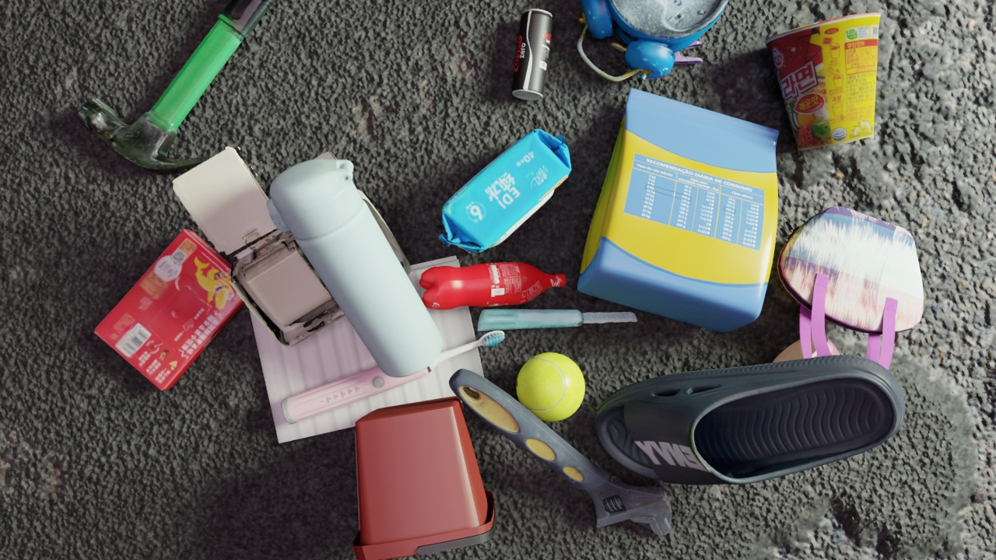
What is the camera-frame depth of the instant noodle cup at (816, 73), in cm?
67.9
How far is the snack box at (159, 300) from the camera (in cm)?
69.3
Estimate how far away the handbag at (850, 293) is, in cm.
65.0
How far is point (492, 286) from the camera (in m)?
0.665
